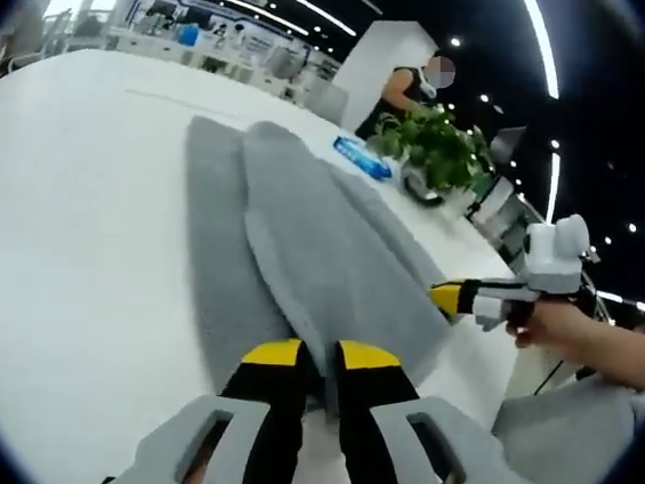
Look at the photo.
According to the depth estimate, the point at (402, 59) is 2.50 m from the camera.
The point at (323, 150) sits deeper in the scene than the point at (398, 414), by 0.47 m.
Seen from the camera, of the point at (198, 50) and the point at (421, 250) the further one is the point at (198, 50).
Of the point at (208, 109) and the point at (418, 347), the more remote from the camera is the point at (208, 109).
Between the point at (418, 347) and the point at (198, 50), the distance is 3.03 m.
